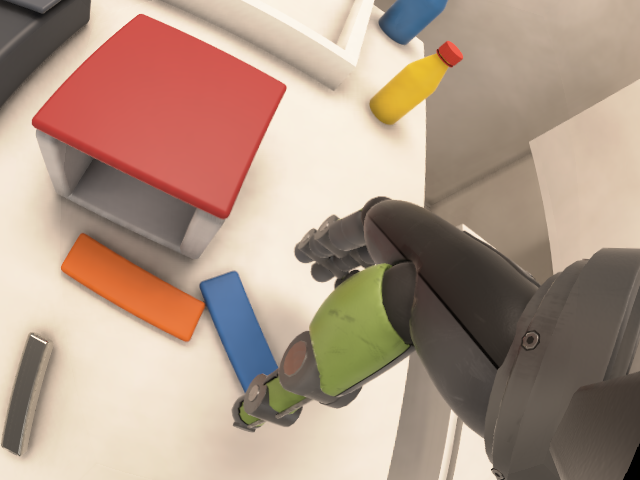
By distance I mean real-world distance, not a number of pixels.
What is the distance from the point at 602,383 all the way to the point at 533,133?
1568 mm

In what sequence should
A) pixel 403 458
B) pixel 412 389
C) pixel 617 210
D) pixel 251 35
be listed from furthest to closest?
pixel 617 210 > pixel 412 389 > pixel 403 458 > pixel 251 35

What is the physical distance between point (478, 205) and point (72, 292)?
5.362ft

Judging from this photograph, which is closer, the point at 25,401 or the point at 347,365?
the point at 347,365

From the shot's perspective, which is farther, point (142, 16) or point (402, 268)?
point (142, 16)

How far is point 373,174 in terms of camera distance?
348 millimetres

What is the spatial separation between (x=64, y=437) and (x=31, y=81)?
27.5 centimetres

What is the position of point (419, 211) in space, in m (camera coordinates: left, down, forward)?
(-0.035, -0.010, 0.112)

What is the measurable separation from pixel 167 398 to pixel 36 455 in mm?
105

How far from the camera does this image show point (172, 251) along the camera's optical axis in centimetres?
21.6

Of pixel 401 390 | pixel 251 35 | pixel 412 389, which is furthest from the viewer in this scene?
pixel 412 389

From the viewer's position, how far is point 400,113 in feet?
1.21

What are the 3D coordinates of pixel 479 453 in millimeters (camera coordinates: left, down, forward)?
(-192, 257, 308)

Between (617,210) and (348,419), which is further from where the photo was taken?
(617,210)

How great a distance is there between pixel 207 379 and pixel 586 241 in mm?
723

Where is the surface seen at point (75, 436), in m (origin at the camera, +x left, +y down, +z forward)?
(0.153, 0.123, 0.140)

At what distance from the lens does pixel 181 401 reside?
186mm

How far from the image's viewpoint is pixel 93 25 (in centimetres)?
22.4

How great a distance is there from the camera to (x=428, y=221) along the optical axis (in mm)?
102

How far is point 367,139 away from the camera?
36.2 cm

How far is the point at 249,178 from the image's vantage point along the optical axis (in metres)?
0.27

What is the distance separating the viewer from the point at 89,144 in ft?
0.41

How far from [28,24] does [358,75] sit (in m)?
0.38
